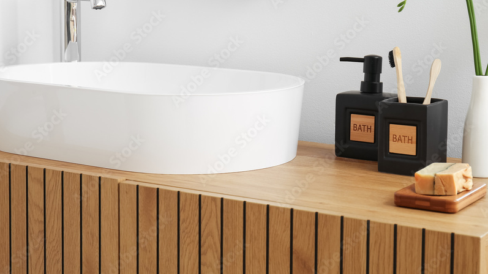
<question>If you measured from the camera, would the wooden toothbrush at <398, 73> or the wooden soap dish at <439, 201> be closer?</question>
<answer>The wooden soap dish.</answer>
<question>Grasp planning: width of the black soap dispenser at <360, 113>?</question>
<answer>Around 7 cm.</answer>
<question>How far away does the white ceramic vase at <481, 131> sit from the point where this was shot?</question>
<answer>Around 137 cm.</answer>
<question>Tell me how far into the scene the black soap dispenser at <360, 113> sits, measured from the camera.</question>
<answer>Around 148 cm.</answer>
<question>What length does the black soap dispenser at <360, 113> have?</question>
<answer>Around 17 cm.</answer>
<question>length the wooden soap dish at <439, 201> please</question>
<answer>Around 12 cm.</answer>
